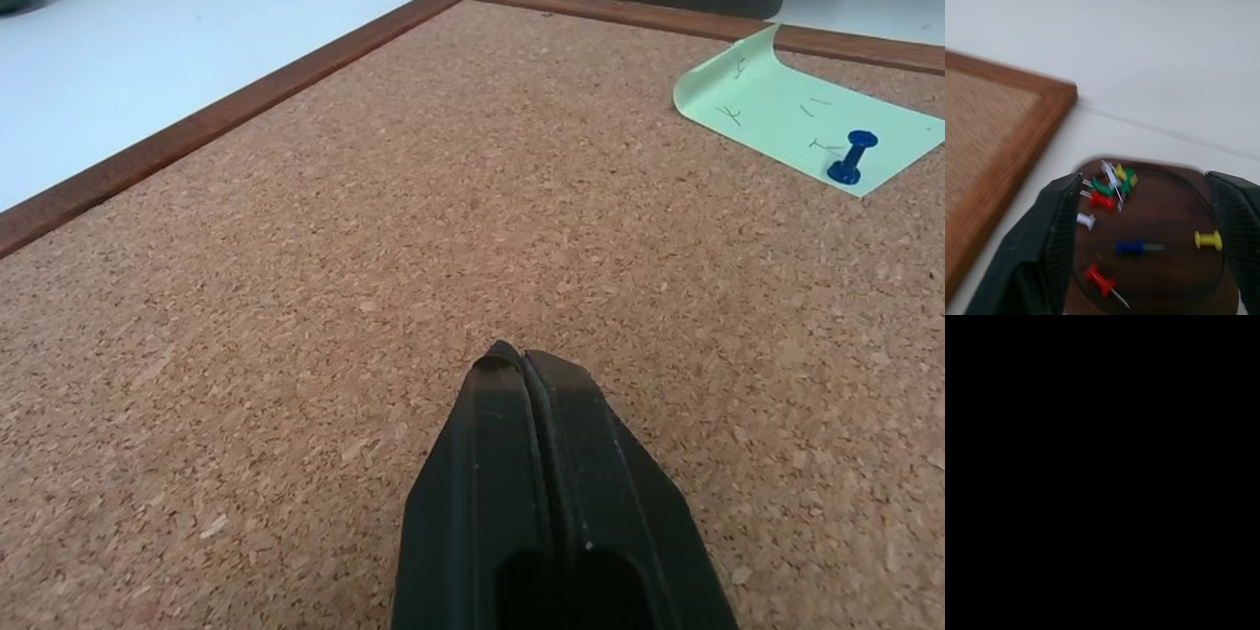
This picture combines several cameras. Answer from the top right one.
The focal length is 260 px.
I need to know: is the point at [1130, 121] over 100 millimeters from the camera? Yes
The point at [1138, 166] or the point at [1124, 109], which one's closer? Should be the point at [1138, 166].
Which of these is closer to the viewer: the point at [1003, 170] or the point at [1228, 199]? the point at [1228, 199]
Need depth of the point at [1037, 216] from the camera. About 69 millimeters.
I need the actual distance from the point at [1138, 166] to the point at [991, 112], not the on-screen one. ~109 millimeters
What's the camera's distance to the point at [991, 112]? That's 186 millimeters.
